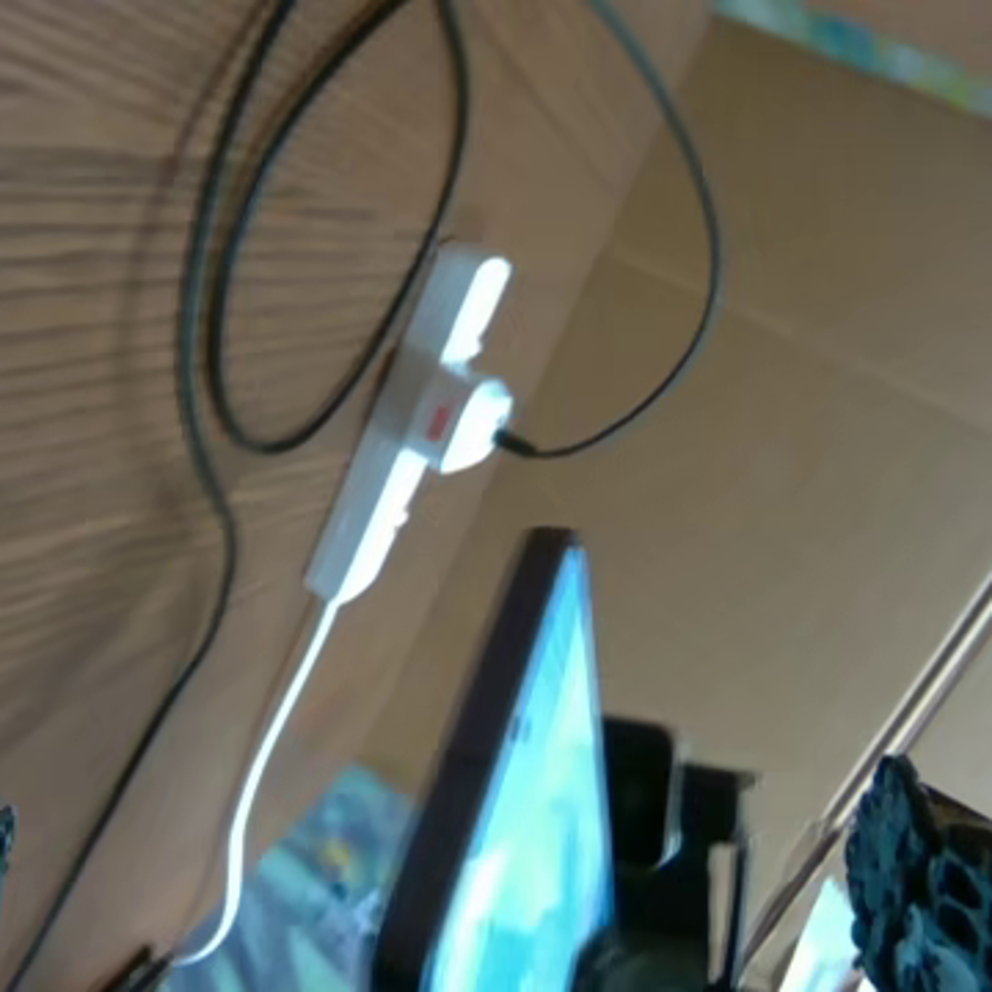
- How much more forward travel do the fingers need to be level with the white adapter @ (442, 411) in centimetres?
- 34.6 cm from the fingertips.
